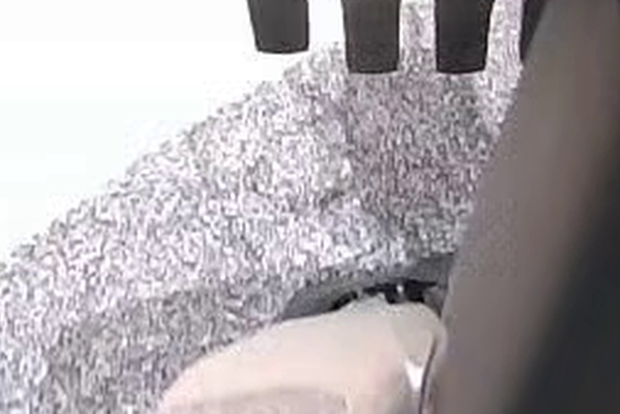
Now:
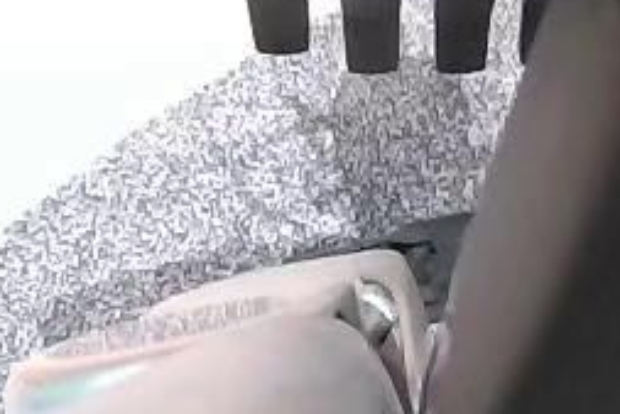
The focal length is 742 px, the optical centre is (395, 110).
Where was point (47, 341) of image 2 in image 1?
[52, 369]
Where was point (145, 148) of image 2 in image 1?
[157, 172]
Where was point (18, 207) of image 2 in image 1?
[25, 232]
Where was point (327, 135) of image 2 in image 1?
[342, 162]
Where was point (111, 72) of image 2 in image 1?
[123, 92]
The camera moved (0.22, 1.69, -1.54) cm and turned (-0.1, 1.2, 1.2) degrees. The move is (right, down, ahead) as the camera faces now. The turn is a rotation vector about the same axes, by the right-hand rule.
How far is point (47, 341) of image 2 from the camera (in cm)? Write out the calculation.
Match in image 1: (52, 369)
Lens distortion: small
With the camera's turn undone = (52, 369) rotated by (0.1, -1.2, -1.2) degrees = (39, 377)
Disparity in y = 377 - 341 = 36 px
Pixels from centre = 377 - 110 = 267 px
Depth = (focal length · move down - pixels from centre · move ahead) / disparity = (742 · 1.69 - 267 · (-1.54)) / 36 = (1253.98 - (-411.18)) / 36 = 1665.16 / 36 = 46.3 cm
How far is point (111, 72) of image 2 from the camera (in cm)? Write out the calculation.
Match in image 1: (123, 92)
Lens distortion: small
With the camera's turn undone = (123, 92) rotated by (0.1, -1.2, -1.2) degrees = (105, 96)
Disparity in y = 96 - 72 = 24 px
Pixels from centre = 96 - 110 = -14 px
Depth = (focal length · move down - pixels from centre · move ahead) / disparity = (742 · 1.69 - (-14) · (-1.54)) / 24 = (1253.98 - 21.56) / 24 = 1232.42 / 24 = 51.4 cm
